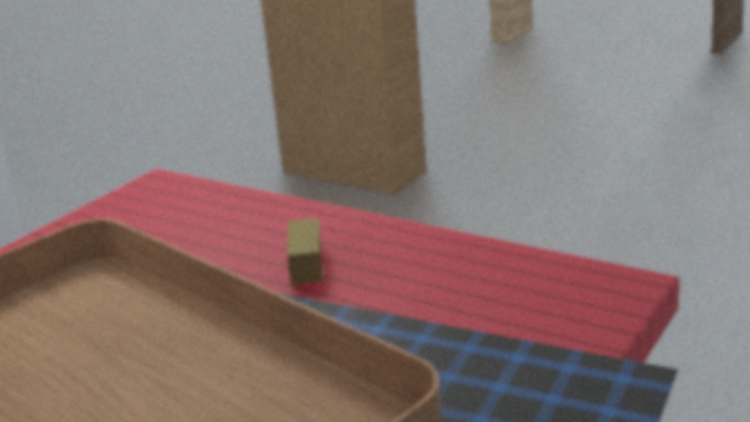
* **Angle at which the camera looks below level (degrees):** 25
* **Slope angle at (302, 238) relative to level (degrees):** 0
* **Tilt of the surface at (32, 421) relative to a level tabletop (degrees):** 0
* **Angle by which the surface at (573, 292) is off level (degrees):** 0
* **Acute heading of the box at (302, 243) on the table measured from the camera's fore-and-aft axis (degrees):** 2
